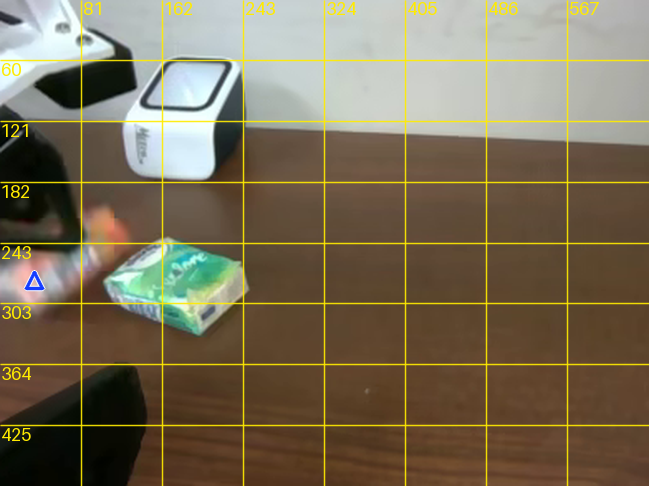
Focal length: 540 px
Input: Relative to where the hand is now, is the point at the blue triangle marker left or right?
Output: Pretty sure it's left.
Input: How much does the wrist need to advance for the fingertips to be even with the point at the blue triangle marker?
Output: Around 21.3cm to go.
